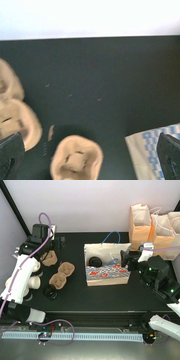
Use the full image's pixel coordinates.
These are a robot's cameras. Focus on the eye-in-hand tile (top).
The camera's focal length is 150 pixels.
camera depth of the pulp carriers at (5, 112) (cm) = 31
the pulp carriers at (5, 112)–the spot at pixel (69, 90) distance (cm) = 19
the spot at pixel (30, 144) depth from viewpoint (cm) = 30
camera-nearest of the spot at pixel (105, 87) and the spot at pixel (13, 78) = spot at pixel (13, 78)
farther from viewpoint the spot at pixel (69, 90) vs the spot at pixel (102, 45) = spot at pixel (102, 45)
